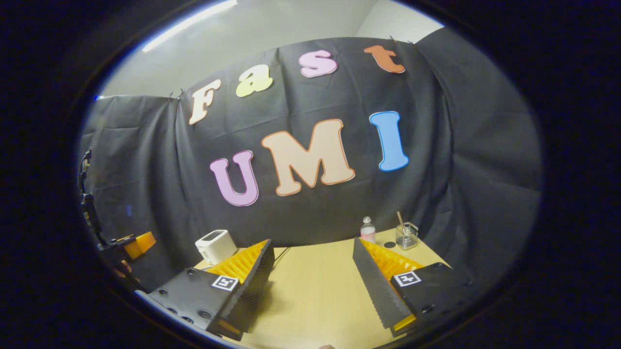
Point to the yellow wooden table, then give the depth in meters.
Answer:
[315, 290], 0.403 meters

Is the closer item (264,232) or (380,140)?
(380,140)

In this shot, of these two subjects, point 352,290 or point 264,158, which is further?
point 264,158

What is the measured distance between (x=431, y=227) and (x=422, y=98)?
2.696ft

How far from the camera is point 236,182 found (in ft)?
2.269

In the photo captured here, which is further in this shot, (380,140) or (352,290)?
(380,140)

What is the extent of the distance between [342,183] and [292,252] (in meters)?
0.461

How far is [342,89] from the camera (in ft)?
1.971

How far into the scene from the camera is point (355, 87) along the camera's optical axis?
1.942 feet

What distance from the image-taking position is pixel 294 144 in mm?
652

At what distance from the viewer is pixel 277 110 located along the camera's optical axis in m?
0.633

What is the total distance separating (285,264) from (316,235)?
0.725 ft

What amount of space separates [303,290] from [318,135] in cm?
69.3

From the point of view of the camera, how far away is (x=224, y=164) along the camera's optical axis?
2.208 ft

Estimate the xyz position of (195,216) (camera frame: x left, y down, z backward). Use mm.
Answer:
(697, 261, -729)

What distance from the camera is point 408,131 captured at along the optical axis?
1.990ft

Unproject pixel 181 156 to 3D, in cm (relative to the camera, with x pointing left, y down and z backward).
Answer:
(75.9, -14.8, -66.8)

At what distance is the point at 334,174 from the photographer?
0.663 metres
